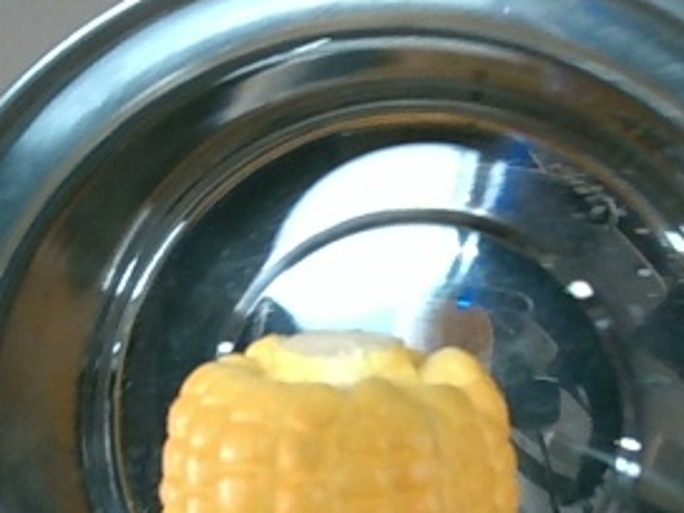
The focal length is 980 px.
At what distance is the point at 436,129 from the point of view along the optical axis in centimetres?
26.3

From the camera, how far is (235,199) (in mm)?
274

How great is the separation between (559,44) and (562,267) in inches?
3.27

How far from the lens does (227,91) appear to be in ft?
0.759

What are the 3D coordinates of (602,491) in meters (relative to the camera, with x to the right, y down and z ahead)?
(0.075, 0.067, 0.271)

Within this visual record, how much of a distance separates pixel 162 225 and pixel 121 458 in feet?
0.218

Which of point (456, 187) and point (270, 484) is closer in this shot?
point (270, 484)

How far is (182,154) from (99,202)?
24 millimetres

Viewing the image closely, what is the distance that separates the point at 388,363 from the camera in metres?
0.131

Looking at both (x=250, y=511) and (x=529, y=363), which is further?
(x=529, y=363)

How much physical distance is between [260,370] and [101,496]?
0.155 meters

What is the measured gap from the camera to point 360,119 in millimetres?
259

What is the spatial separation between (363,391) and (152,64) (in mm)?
116

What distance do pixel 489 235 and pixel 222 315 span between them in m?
0.080

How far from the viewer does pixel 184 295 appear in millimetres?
282

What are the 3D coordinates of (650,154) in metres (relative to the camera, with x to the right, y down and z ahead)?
(0.074, -0.024, 0.230)

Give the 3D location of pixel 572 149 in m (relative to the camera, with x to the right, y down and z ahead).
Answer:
(0.060, -0.028, 0.253)

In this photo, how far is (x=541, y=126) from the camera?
0.250 meters

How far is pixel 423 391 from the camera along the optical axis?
0.413ft

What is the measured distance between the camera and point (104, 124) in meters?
0.219
